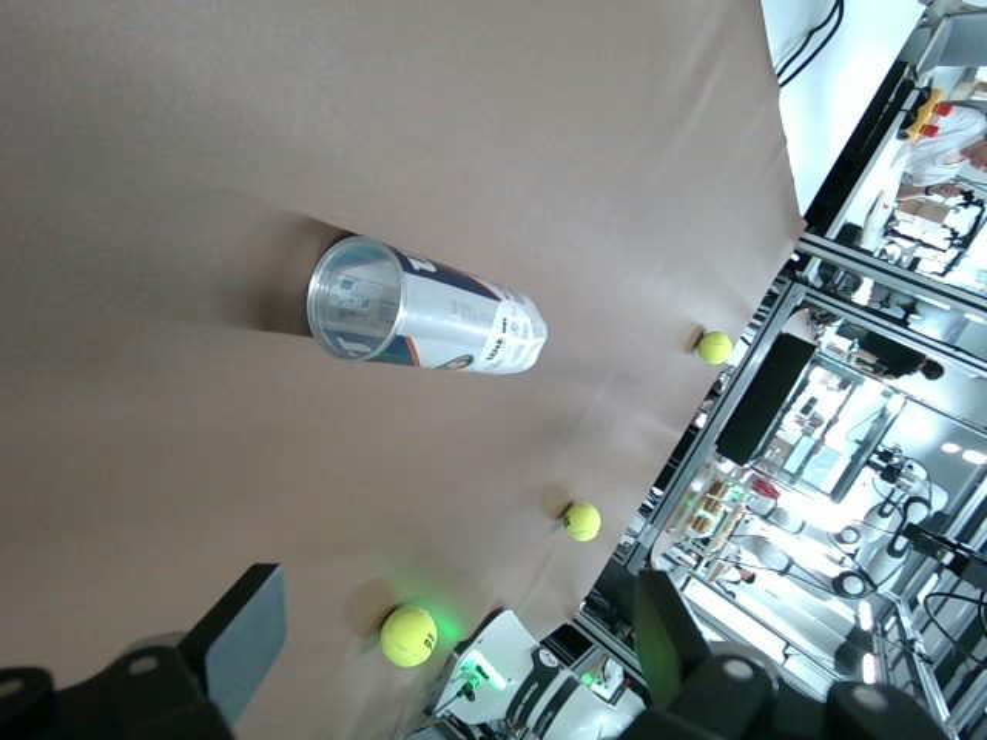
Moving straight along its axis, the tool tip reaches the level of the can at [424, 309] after 20.9 cm.
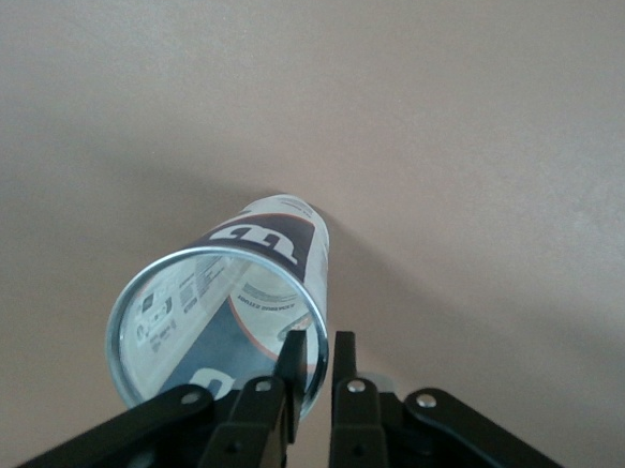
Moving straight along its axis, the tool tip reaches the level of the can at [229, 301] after 7.9 cm.
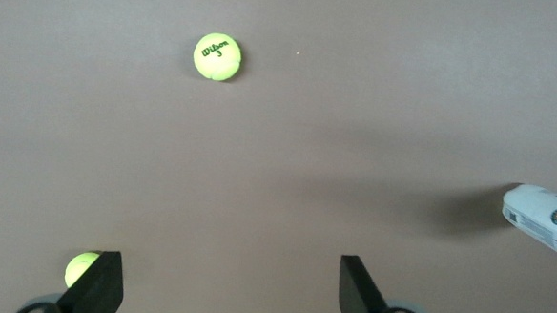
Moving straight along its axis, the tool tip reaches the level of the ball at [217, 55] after 36.7 cm.
